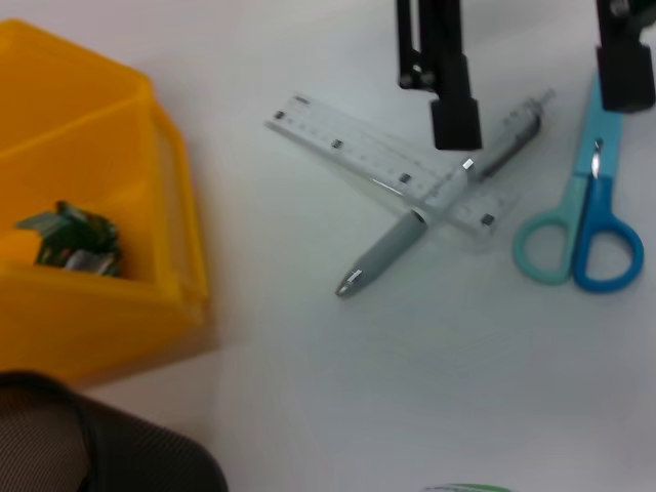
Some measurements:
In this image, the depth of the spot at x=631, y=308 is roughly 10.6 inches.
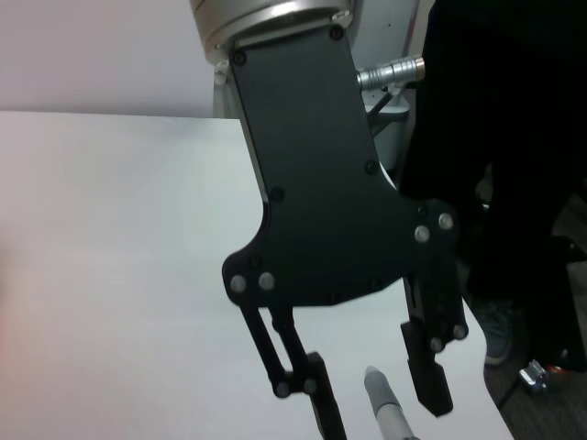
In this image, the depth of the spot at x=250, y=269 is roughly 6.5 inches.
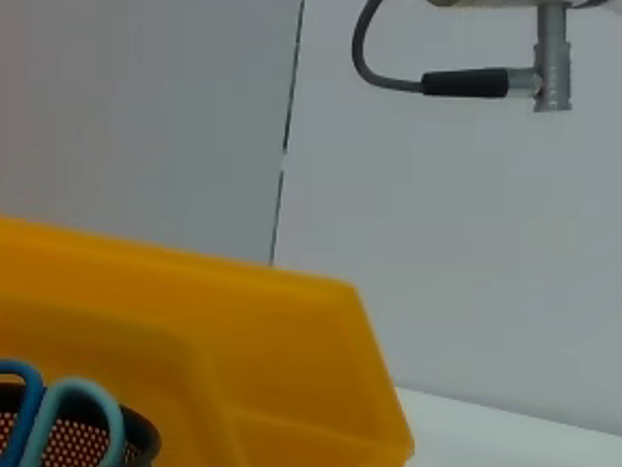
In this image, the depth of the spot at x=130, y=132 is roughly 27.5 inches.
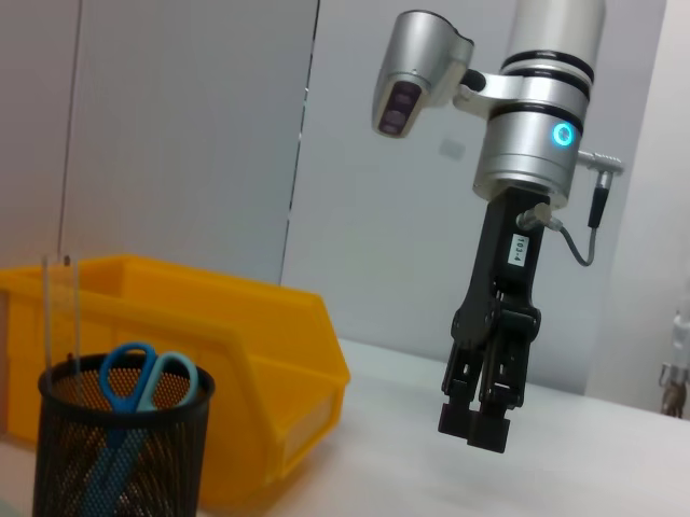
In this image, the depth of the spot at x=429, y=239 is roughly 32.1 inches.
